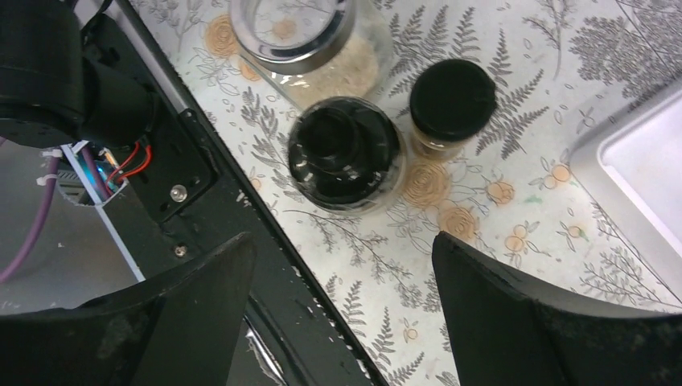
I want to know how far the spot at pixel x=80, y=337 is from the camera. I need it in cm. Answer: Around 5.3 cm.
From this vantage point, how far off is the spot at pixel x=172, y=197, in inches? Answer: 11.7 in.
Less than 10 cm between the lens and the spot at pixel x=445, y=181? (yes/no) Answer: No.
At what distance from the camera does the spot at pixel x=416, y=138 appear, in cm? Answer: The depth is 26.5 cm.
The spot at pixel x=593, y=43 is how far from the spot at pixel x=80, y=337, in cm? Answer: Roughly 32.5 cm.
